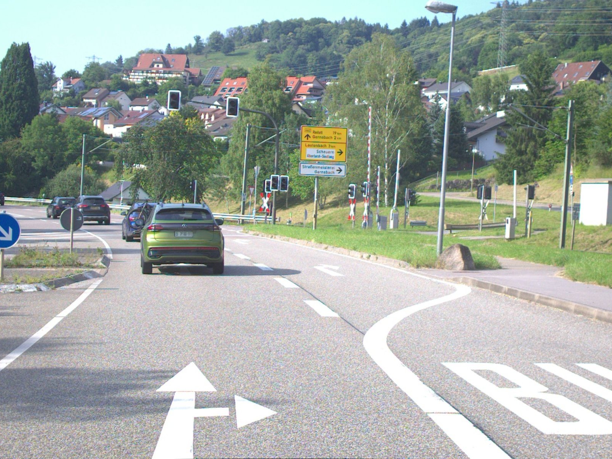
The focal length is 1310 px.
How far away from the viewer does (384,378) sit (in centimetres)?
1185

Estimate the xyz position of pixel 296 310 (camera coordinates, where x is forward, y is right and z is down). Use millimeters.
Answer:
(19183, -142, 1178)

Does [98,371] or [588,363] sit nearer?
[98,371]

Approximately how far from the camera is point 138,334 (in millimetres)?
15601

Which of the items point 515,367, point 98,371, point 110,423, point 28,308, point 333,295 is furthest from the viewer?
point 333,295

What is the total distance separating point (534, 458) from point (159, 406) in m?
3.17

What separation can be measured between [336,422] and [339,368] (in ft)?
10.2

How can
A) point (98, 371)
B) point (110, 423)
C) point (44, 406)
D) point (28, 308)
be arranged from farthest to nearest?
point (28, 308) > point (98, 371) > point (44, 406) > point (110, 423)

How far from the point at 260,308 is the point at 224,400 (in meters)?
9.12

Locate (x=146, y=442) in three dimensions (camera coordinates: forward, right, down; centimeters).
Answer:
(860, -105, 139)

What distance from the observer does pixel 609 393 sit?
11255 mm

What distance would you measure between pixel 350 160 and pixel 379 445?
1875 inches

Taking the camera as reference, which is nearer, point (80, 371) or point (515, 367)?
point (80, 371)

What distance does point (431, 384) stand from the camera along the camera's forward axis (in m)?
11.6

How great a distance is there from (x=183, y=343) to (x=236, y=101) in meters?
50.5

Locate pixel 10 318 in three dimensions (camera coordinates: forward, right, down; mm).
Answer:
(17396, -3931, 1180)

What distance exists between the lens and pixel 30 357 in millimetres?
13122

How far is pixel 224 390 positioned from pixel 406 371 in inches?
87.9

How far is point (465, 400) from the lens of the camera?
421 inches

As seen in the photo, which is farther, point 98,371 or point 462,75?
point 462,75

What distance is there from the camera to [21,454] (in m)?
8.17

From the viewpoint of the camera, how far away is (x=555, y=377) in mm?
12317

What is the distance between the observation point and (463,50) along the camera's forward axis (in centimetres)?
3313
